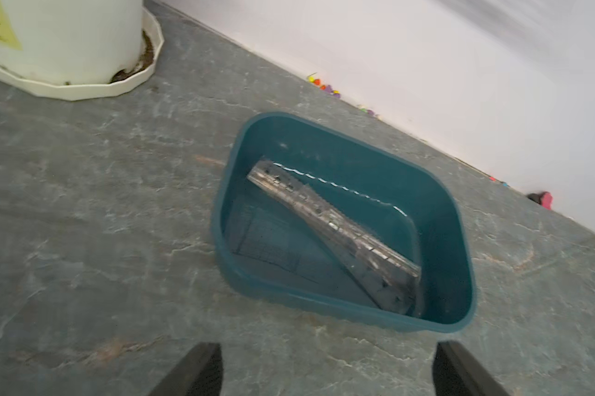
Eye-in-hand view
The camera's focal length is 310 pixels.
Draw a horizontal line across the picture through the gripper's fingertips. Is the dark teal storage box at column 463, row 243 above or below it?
above

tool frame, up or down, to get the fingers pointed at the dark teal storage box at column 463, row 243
down

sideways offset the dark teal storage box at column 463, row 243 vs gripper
right by 14.5 centimeters

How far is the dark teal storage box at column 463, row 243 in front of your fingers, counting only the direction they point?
19.4 centimeters

